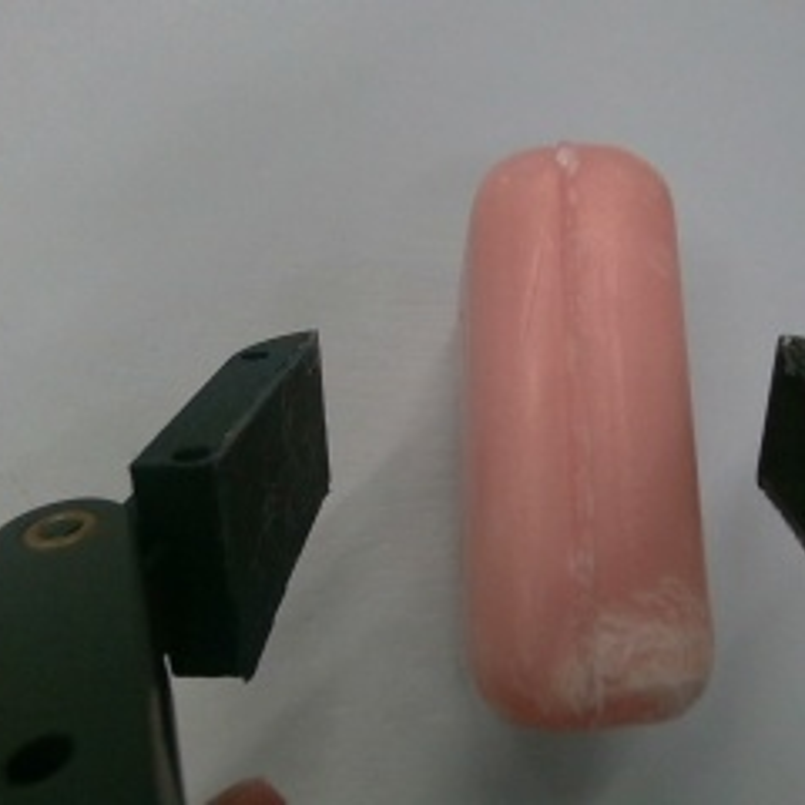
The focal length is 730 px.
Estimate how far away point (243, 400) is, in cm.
8.4
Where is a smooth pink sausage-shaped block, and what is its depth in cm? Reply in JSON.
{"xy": [585, 571], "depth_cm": 8.3}
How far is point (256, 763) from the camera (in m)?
0.123
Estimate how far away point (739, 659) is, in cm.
13.6
